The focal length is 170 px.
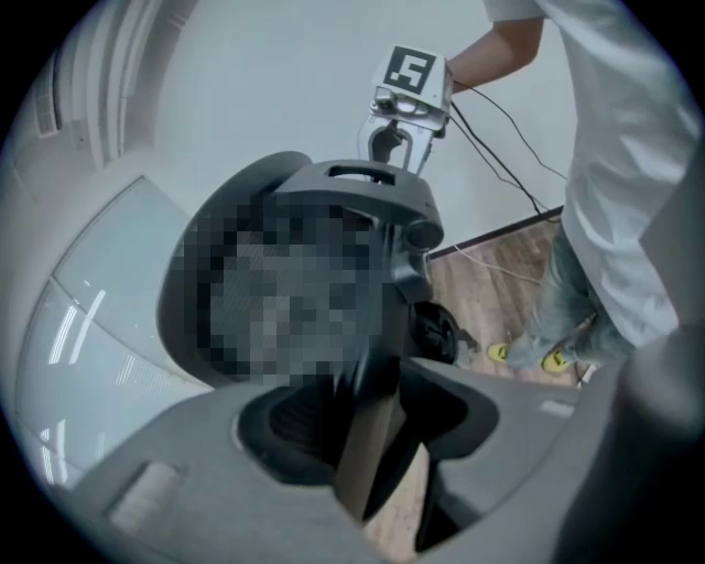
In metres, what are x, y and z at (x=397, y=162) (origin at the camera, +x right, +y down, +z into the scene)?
(0.218, -0.680, 0.820)

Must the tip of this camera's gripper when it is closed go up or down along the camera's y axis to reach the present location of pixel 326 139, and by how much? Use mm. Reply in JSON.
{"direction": "up", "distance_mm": 861}

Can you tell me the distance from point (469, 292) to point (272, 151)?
158.7 cm

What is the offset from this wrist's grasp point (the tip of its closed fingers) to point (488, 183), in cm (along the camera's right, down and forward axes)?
(77.8, -65.0, 66.2)

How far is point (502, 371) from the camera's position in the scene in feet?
2.115

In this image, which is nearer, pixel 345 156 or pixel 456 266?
pixel 345 156

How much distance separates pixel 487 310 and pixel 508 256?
1.401 ft

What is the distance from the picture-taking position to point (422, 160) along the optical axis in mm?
201

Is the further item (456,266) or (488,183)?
(456,266)

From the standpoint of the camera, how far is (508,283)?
2.748 feet

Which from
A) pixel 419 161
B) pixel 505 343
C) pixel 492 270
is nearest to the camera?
pixel 419 161

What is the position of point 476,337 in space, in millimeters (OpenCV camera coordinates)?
(683, 329, 825)

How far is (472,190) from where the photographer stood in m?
0.836

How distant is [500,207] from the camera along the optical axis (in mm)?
860

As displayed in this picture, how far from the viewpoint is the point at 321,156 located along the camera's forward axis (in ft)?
2.801

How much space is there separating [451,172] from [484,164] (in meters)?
0.206

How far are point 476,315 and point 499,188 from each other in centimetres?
81.2

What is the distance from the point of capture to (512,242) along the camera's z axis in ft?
3.024

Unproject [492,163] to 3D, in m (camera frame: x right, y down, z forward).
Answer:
(0.767, -0.676, 0.677)

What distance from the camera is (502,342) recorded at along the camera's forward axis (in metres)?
0.715

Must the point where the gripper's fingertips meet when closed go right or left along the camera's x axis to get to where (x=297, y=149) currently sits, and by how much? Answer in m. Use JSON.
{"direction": "left", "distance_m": 0.379}

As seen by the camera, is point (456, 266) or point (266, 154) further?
point (456, 266)

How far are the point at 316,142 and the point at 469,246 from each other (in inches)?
49.79

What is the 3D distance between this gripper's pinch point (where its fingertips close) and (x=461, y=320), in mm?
1063

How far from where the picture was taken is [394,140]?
0.222 meters

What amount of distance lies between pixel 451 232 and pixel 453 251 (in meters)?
0.172

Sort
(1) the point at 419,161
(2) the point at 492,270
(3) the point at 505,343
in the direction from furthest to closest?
(2) the point at 492,270
(3) the point at 505,343
(1) the point at 419,161
